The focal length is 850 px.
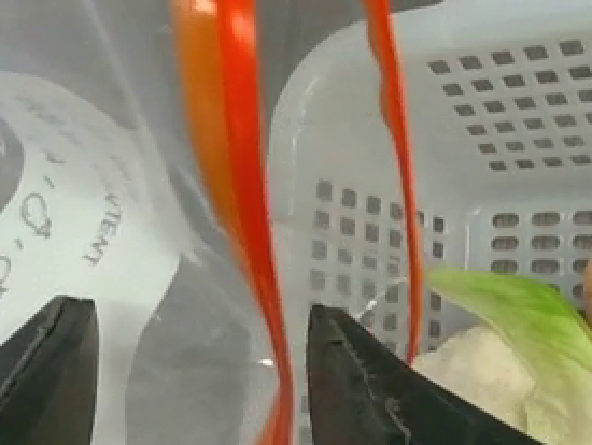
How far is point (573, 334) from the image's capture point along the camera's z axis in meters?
0.27

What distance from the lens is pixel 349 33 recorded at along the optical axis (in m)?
0.28

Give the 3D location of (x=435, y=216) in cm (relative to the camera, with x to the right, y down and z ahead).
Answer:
(5.5, -0.3, 34.2)

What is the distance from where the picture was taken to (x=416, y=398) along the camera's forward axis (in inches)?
3.96

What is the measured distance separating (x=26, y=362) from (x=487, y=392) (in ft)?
0.56

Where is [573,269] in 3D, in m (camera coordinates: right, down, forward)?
(0.105, 0.018, 0.332)

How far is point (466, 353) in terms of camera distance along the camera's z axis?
26.3 centimetres

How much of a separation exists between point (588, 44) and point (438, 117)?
0.06 m

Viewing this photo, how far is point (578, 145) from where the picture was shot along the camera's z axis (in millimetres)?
310

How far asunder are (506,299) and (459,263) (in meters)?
0.08

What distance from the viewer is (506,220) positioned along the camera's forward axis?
1.150 ft

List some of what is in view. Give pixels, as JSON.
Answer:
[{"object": "white label", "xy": [46, 259]}, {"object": "orange-red zipper", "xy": [218, 22]}]

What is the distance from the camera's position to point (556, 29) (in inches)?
10.00

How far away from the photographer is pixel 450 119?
308 millimetres
